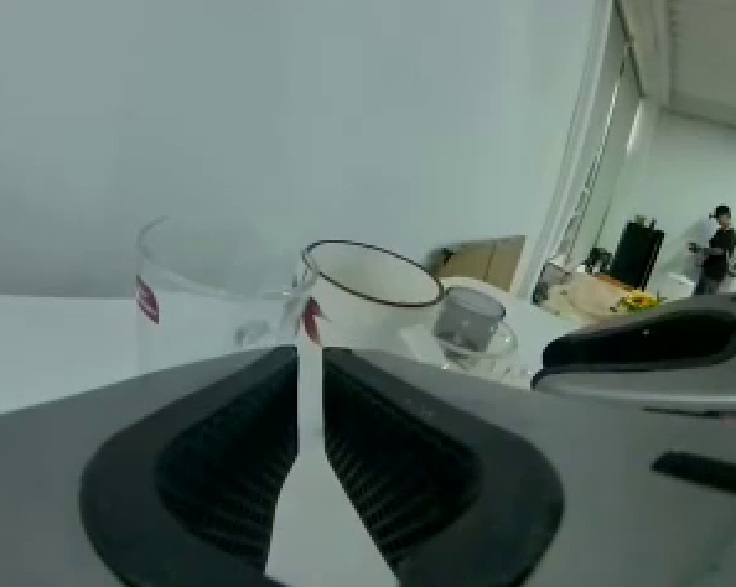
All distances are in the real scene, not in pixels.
The estimated distance from the spot at pixel (499, 246) to the spot at pixel (147, 112) is 101.2 cm.
From the look of it, the spot at pixel (120, 142) is 29.0 cm from the camera.
Seen from the camera, the spot at pixel (38, 271) lies at a depth of 29.6 cm.
